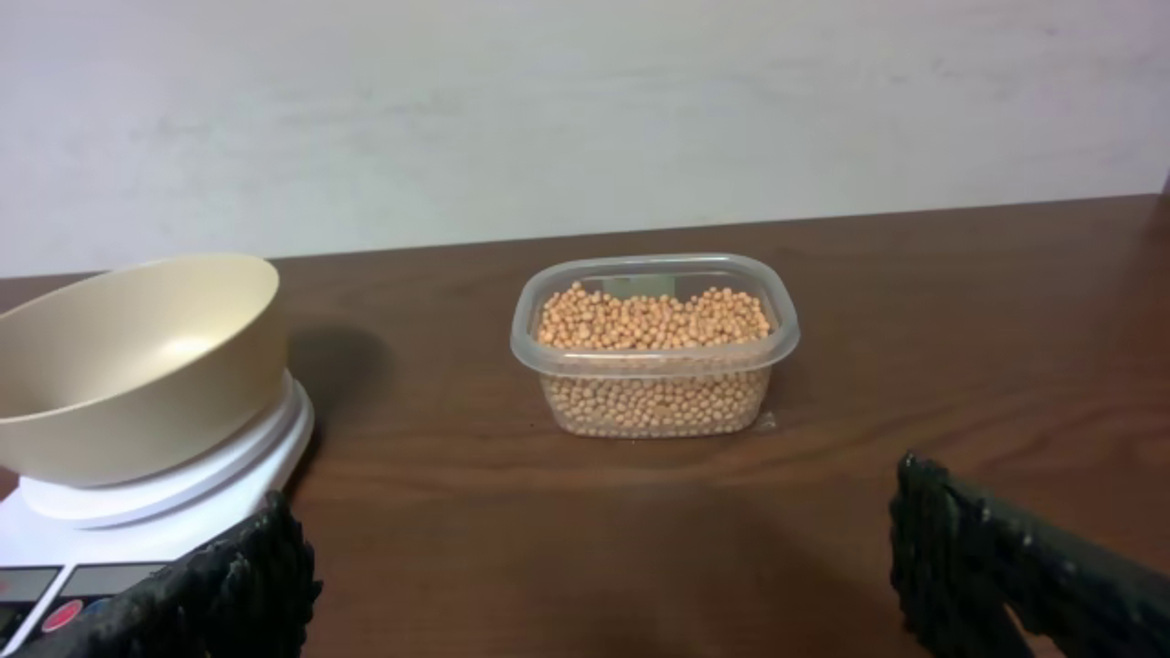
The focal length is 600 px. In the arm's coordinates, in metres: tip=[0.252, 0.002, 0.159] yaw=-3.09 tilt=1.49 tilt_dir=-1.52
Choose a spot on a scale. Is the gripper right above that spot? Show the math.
Scale: at (92, 538)
Where the gripper would land: below the image
Offset right in the image ≈ -0.254 m
Offset up in the image ≈ 0.138 m
Image right, in the arm's axes = (cos(yaw), sin(yaw)) = (cos(-3.09), sin(-3.09)) = (-0.999, -0.052)
Image up, in the arm's axes = (-sin(yaw), cos(yaw)) = (0.052, -0.999)
Move = offset right × image right + offset up × image up = -0.254 × (-0.999, -0.052) + 0.138 × (0.052, -0.999) = (0.261, -0.125) m
Target = tip + move = (0.252, 0.002) + (0.261, -0.125) = (0.513, -0.123) m
Length of the move = √(0.261² + (-0.125)²) = 0.289 m
Lined up (within 0.02 m)? 0.289 ≥ 0.02, so no
